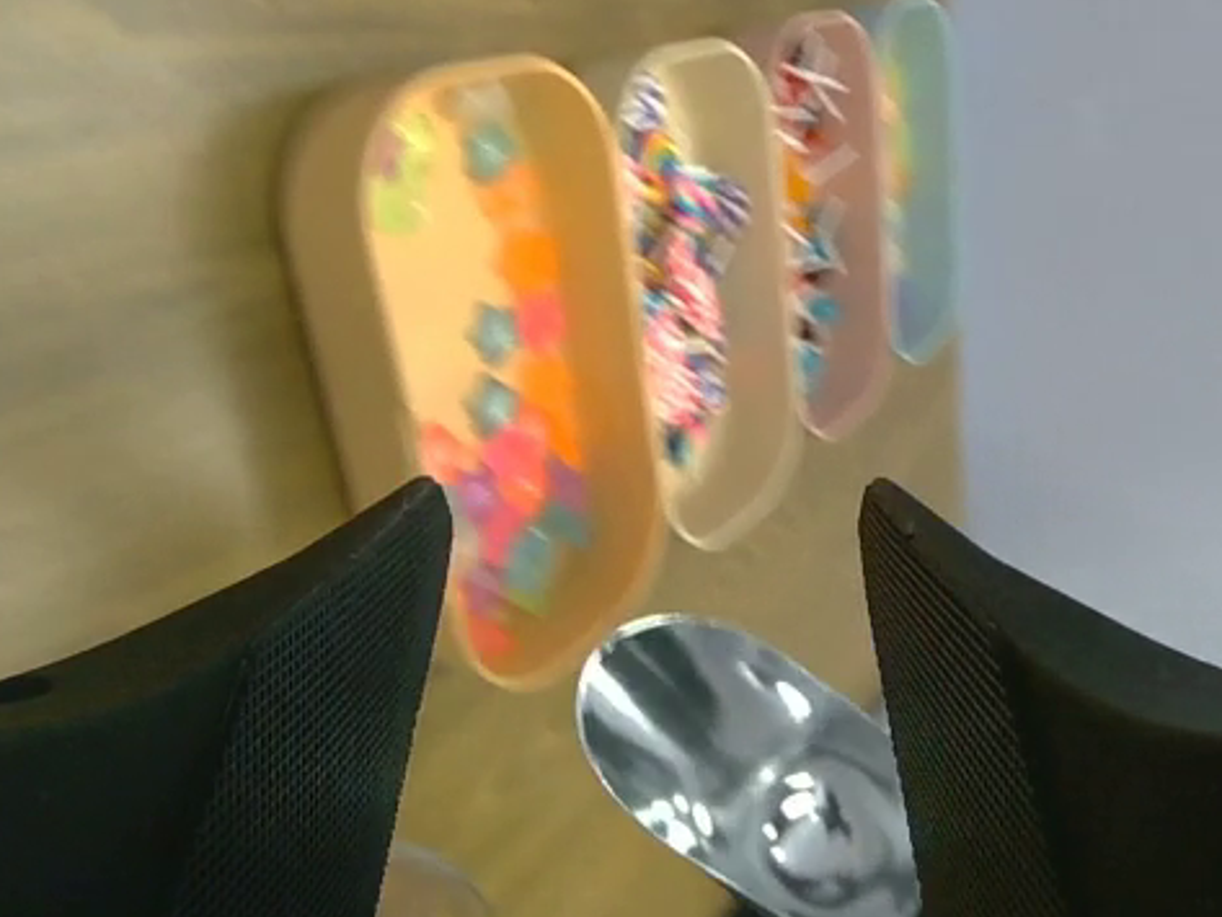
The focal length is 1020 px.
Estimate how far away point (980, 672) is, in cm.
8.7
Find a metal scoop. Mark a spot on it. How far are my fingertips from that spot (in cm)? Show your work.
Where the fingertips would meet: pixel (648, 501), depth ≈ 14.9 cm
Metal scoop: pixel (740, 760), depth ≈ 23.2 cm
Ahead = object depth - fingertip depth = 23.2 - 14.9 = 8.3 cm
Right of the fingertips ≈ 1.8 cm
Down from the fingertips ≈ 7.0 cm
Distance = sqrt(ahead^2 + right^2 + down^2) = sqrt(8.3^2 + 1.8^2 + 7.0^2) = 11.0 cm
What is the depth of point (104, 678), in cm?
7.7
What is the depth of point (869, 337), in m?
0.524
